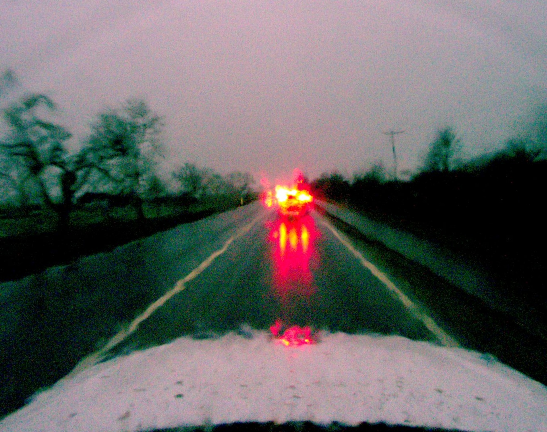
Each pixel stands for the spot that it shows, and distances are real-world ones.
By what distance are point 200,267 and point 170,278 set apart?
1.03 meters

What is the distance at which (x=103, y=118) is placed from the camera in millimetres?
34260

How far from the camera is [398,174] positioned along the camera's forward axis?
25.1 meters

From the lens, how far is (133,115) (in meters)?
35.2

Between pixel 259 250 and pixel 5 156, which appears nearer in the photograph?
pixel 259 250

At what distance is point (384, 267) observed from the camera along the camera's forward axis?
7.63 meters

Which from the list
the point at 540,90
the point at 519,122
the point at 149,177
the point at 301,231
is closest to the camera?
the point at 540,90

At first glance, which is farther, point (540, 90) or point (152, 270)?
point (540, 90)

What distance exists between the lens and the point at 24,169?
79.0 feet

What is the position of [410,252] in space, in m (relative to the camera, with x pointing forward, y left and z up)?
(10.10, -3.60, -0.94)

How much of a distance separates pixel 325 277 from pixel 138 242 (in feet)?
28.1

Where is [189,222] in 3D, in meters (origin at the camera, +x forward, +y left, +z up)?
(22.60, 4.88, -0.31)

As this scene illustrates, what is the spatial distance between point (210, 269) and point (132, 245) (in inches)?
234

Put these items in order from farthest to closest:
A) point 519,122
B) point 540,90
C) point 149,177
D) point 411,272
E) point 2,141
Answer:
point 149,177 > point 2,141 > point 519,122 > point 540,90 > point 411,272

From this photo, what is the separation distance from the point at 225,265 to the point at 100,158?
2123 cm

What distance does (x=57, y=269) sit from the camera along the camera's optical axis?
8.89 metres

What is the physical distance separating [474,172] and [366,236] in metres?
4.30

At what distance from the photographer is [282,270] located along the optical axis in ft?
24.4

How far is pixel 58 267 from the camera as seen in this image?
29.3 feet

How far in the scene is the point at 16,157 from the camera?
79.0 feet

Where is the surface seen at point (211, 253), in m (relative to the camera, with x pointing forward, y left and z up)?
(9.24, 1.47, -0.85)

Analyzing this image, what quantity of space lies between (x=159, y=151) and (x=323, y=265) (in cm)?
3161

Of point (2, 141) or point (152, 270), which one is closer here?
point (152, 270)
